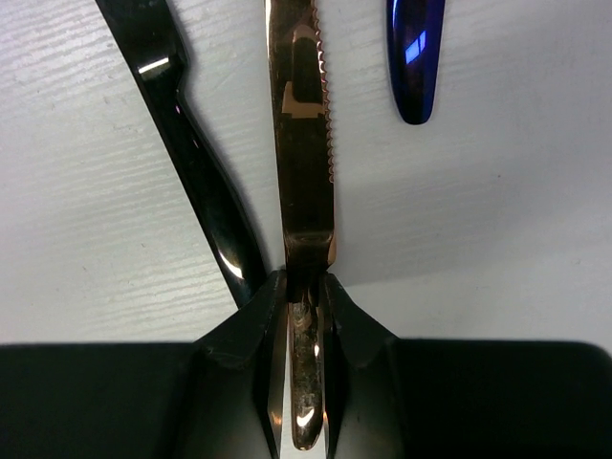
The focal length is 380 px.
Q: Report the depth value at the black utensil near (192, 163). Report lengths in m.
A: 0.126 metres.
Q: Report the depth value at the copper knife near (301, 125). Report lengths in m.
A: 0.124 metres.
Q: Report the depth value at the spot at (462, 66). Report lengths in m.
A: 0.119 metres.
